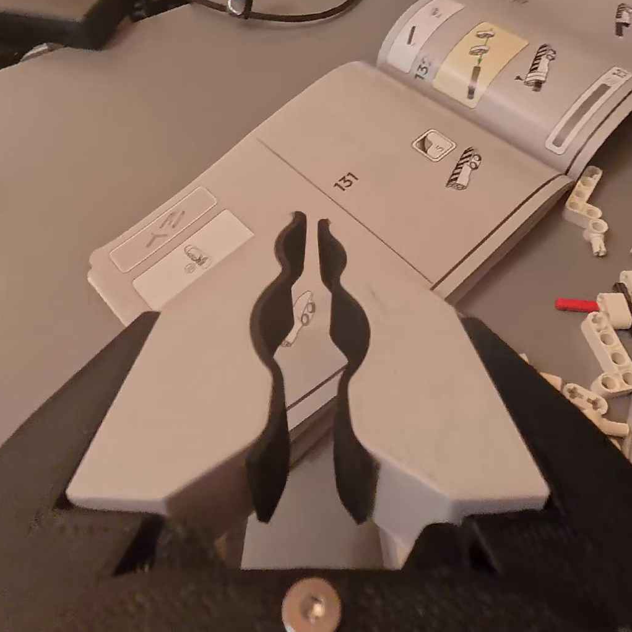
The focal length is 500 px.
Give me the range from the camera to the open instruction booklet at [402, 190]. Give it in centimeters. Round it.
Answer:
21 centimetres
quick q: the point at [608, 118] farther from cam than the point at [582, 419]? (Y/N)
Answer:
Y
I'd like to know which is nearer the camera: the point at [274, 452] or the point at [384, 153].
Answer:
The point at [274, 452]
What's the distance from my viewpoint to the point at [599, 132] (centimeters)? Round it.
Answer:
21 centimetres
